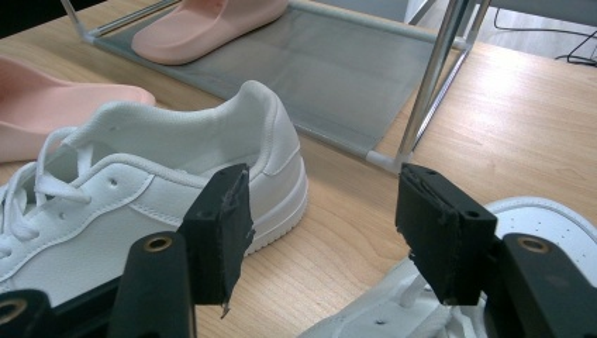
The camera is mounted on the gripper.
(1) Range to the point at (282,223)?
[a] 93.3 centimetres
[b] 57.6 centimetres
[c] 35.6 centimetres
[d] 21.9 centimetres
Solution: [d]
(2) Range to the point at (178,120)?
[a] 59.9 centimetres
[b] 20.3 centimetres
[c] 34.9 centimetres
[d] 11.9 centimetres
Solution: [b]
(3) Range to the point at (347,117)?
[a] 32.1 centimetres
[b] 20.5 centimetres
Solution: [a]
